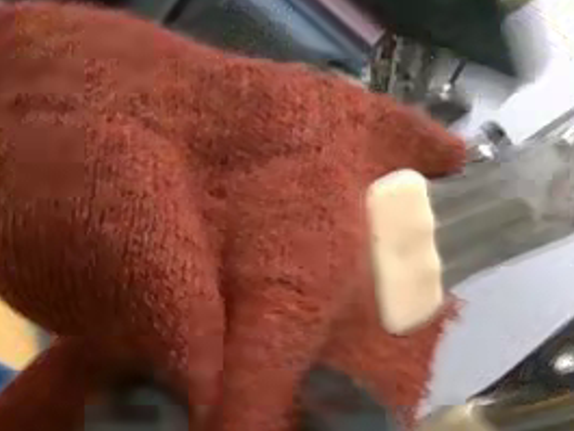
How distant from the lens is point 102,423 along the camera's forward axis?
7.4 centimetres

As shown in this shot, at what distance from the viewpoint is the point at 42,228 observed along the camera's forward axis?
90mm

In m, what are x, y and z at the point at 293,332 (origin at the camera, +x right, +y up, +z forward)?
(0.001, -0.012, 0.088)

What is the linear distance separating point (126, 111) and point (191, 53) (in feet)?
0.043

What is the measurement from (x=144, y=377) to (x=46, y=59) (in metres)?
0.044

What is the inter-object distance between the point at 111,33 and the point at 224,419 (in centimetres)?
5.4

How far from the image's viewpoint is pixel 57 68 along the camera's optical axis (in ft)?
0.338

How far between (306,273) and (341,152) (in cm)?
2.1

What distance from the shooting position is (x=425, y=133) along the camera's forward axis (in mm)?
121

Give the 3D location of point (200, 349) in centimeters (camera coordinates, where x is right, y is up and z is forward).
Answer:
(-0.9, -1.3, 8.3)

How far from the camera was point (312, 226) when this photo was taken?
0.324 ft

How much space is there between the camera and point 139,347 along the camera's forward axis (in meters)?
0.085

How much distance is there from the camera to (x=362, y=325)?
4.12 inches

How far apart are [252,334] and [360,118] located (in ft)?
0.128

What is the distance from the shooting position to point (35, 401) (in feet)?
0.311

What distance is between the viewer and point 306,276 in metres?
0.094

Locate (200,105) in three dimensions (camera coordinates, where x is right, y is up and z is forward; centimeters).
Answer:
(-1.1, 1.4, 10.6)
